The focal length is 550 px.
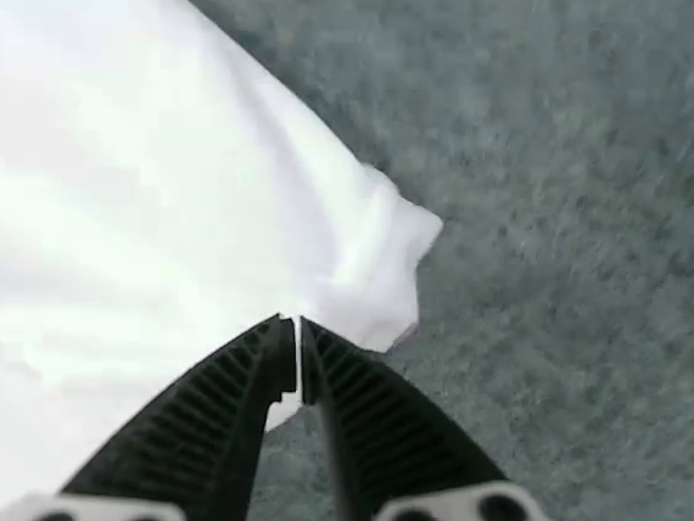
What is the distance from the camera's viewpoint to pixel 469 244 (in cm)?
16.7

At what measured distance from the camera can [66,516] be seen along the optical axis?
7.3cm

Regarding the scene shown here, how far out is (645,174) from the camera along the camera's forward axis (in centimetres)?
16.9

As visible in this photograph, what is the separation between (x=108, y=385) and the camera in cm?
15.9

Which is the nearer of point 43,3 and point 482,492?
point 482,492

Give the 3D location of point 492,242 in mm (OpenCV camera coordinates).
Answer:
(44, -5, 168)

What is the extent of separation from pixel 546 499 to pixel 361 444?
0.437ft

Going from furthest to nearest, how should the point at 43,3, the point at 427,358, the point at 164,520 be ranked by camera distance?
the point at 427,358 → the point at 43,3 → the point at 164,520

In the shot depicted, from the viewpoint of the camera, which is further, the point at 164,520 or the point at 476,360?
the point at 476,360

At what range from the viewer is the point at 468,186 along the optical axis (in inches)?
6.38

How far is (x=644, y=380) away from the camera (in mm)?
188

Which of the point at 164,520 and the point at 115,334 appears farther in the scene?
the point at 115,334

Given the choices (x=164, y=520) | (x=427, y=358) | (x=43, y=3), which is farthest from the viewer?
(x=427, y=358)

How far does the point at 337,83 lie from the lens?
150 mm

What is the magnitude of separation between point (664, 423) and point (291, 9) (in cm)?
17.9

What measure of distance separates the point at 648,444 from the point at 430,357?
87 millimetres

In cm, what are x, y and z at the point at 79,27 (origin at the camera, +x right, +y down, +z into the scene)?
(-6.8, -6.0, 13.9)

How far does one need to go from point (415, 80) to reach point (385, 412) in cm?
9.4

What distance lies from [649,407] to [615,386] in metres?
0.016

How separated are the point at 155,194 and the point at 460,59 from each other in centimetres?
9.1

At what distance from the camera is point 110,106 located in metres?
0.142

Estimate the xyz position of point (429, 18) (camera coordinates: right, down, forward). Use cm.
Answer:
(2.2, -6.5, 14.9)

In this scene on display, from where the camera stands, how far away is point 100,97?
14.1 cm
